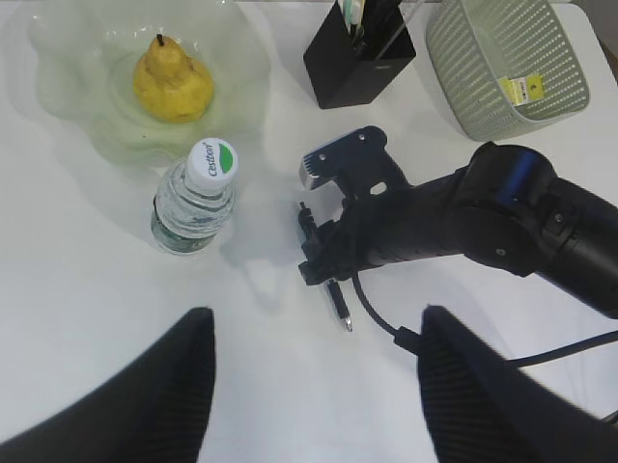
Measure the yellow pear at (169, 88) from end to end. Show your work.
True size ~ 6.7 cm
Opposite edges: (150, 113), (193, 58)
Size in pixels = sqrt((193 - 150)**2 + (113 - 58)**2) = 70 px
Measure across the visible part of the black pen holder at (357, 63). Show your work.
True size ~ 9.8 cm
Opposite edges: (314, 39), (388, 82)
Size in pixels = sqrt((388 - 314)**2 + (82 - 39)**2) = 86 px
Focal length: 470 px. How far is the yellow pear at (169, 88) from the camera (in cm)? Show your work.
Distance from the camera = focal length * true size / size in pixels = 470 * 6.7 / 70 = 45.0 cm
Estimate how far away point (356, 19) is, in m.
0.511
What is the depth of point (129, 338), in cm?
42.4
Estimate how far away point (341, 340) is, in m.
0.496
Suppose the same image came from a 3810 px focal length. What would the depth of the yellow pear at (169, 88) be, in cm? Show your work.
Distance from the camera = focal length * true size / size in pixels = 3810 * 6.7 / 70 = 364.7 cm
